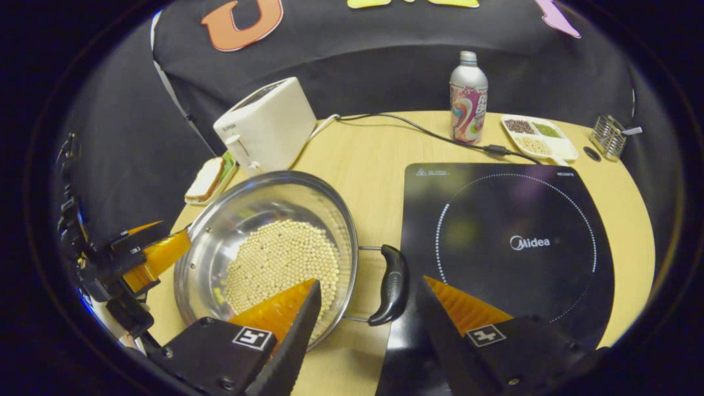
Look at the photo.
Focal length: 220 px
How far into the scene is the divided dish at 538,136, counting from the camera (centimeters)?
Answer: 28.5 cm
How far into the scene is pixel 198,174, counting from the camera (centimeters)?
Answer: 44.7 cm
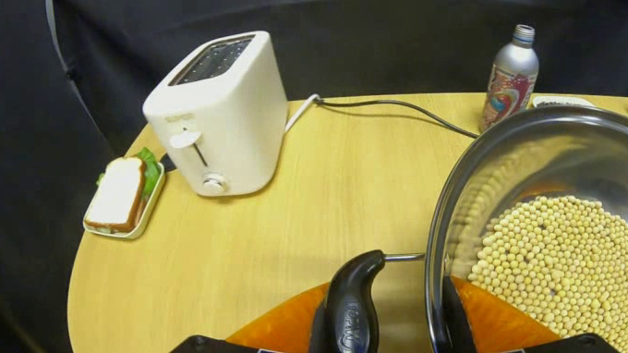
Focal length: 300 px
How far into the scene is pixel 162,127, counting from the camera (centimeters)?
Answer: 28.2 cm
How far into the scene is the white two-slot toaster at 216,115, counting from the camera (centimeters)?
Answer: 27.6 cm
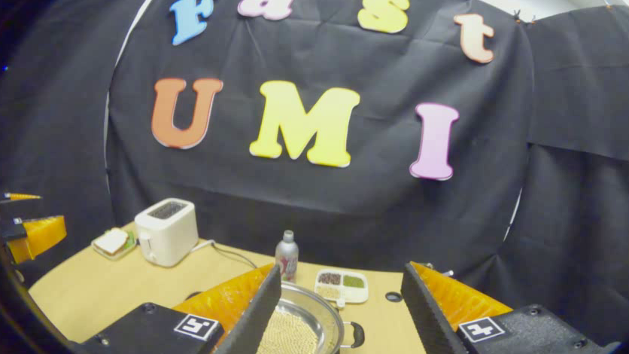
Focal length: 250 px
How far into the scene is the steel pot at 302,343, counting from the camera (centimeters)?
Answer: 35.0 cm
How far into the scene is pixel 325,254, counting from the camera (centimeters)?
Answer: 87.9 cm
